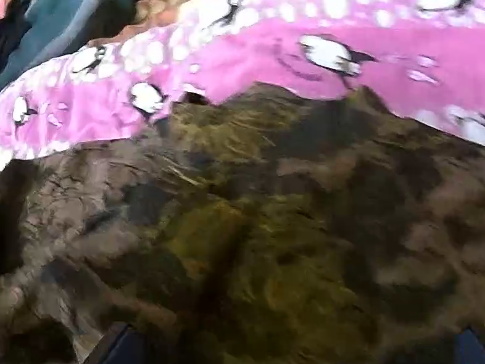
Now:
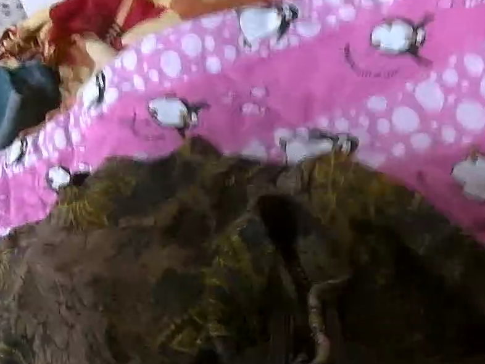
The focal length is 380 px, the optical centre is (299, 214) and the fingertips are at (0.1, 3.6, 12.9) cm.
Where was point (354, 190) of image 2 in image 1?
out of view
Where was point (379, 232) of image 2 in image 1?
out of view
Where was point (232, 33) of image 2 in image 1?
out of view
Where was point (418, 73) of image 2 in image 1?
out of view
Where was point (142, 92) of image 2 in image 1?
[291, 24]
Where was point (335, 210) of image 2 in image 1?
out of view
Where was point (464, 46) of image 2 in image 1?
out of view
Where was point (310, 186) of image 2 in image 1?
out of view
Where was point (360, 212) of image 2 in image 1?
out of view
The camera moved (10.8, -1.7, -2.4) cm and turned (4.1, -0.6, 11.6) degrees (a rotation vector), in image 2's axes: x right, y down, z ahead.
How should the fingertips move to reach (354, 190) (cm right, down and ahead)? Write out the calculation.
In image 1: out of view, so can't triangulate
Depth by eye ≈ 15.1 cm
Right of the camera = (x − centre x) × depth / focal length = (354 − 299) × 15.1 / 380 = 2.2 cm
Down from the camera = (y − centre y) × depth / focal length = (190 − 214) × 15.1 / 380 = -1.0 cm
Offset = (right, down, depth) − fingertips = (2.2, -1.0, 15.1) − (0.1, 3.6, 12.9) = (2.1, -4.6, 2.2) cm
Between the fingers? no
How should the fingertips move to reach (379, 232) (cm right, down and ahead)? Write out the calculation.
In image 1: out of view, so can't triangulate
Depth by eye ≈ 13.9 cm
Right of the camera = (x − centre x) × depth / focal length = (379 − 299) × 13.9 / 380 = 2.9 cm
Down from the camera = (y − centre y) × depth / focal length = (232 − 214) × 13.9 / 380 = 0.7 cm
Offset = (right, down, depth) − fingertips = (2.9, 0.7, 13.9) − (0.1, 3.6, 12.9) = (2.8, -2.9, 1.0) cm
Between the fingers? no
